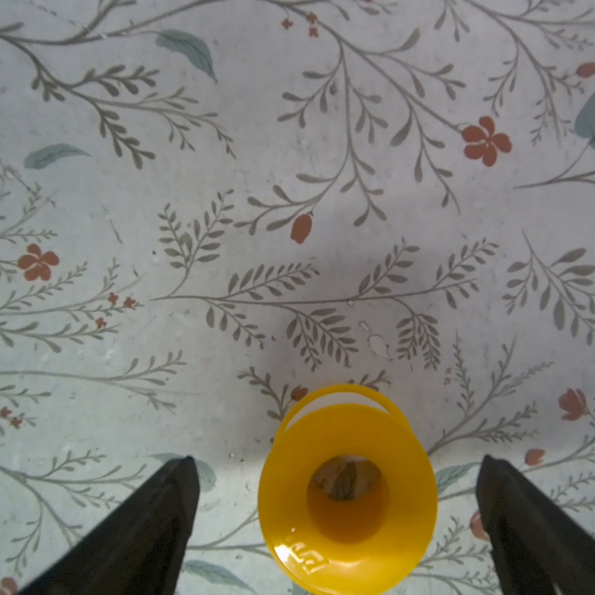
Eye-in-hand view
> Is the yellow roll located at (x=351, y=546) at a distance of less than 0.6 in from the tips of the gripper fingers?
no
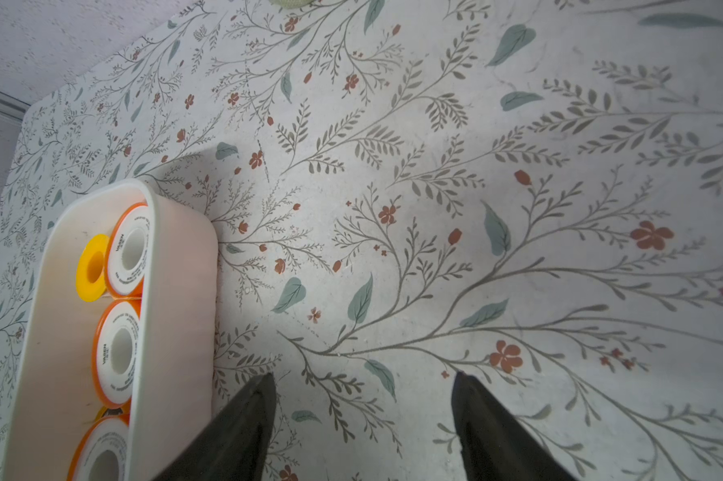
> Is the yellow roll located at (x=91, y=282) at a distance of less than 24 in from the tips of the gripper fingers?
yes
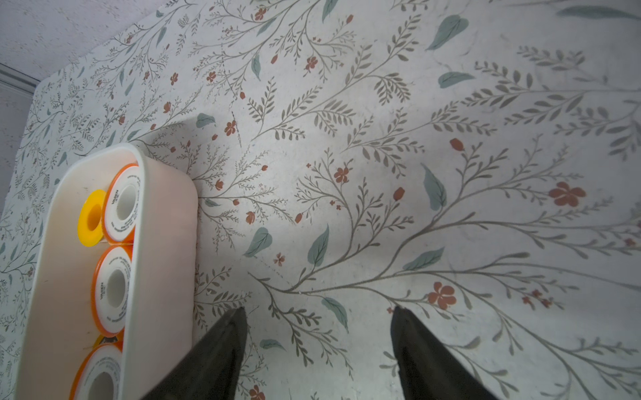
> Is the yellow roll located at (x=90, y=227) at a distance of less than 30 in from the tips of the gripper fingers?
yes
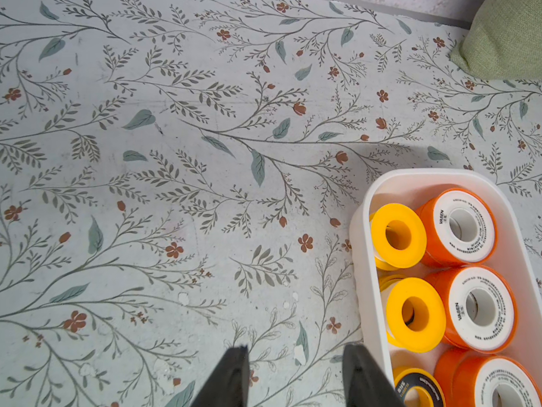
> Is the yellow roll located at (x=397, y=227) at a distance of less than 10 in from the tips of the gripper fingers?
yes
